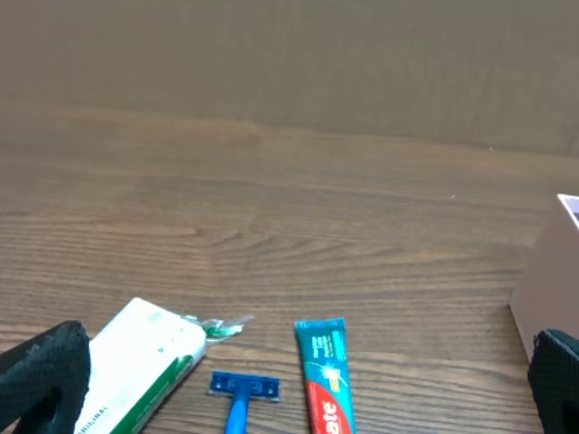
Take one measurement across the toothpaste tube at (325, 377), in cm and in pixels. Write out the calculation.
True size ≈ 2.6 cm
Edges: (304, 379), (348, 375)
Size in pixels = √((348 - 304)² + (379 - 375)²) = 44 px
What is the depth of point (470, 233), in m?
0.440
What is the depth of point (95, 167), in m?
0.471
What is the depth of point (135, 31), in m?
0.551
